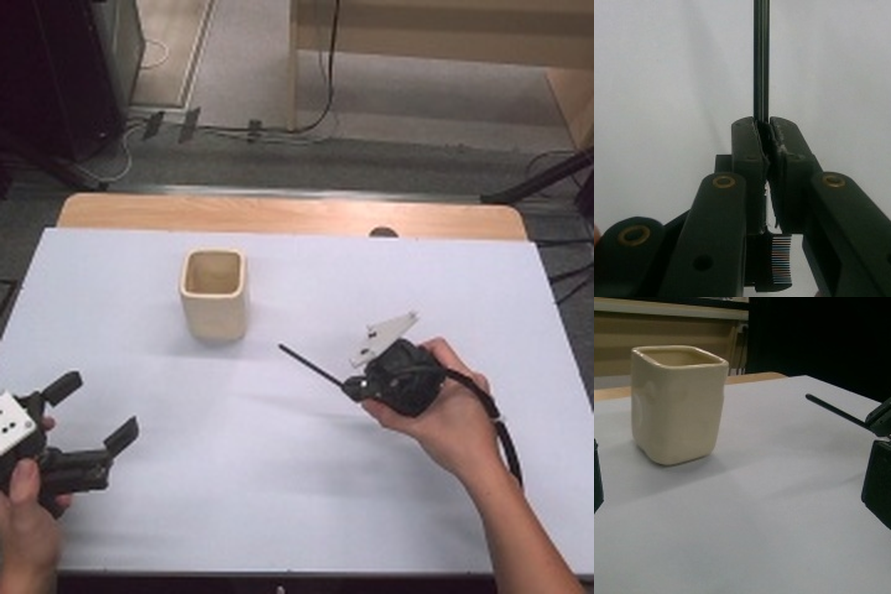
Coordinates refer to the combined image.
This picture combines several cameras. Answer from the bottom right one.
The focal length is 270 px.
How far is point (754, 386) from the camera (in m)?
0.57
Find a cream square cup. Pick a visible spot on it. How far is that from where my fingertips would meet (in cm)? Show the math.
Where the fingertips would meet: pixel (728, 450), depth ≈ 11.2 cm
Cream square cup: pixel (678, 405), depth ≈ 24.7 cm
Forward = object depth - fingertip depth = 24.7 - 11.2 = 13.5 cm
Right of the fingertips ≈ -3.3 cm
Down from the fingertips ≈ -3.9 cm
Straight-line distance = √(forward² + right² + down²) = √(13.5² + (-3.3)² + (-3.9)²) = 14.4 cm
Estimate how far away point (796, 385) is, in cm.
61.2
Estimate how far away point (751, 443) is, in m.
0.36
